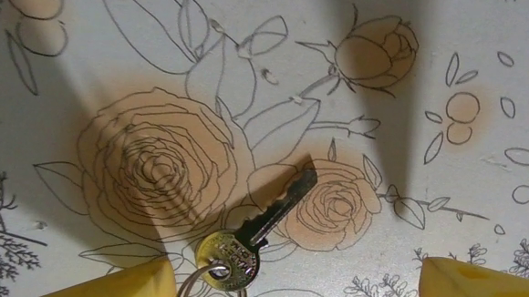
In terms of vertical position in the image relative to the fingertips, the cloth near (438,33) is further up.
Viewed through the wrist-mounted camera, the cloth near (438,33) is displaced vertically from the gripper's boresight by 2.4 inches up.
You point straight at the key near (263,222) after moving 0.3 inches left and 0.7 inches up.
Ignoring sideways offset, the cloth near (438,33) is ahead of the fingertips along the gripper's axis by 0.6 inches.
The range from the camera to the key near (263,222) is 3.4 inches.
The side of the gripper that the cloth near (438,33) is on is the right.
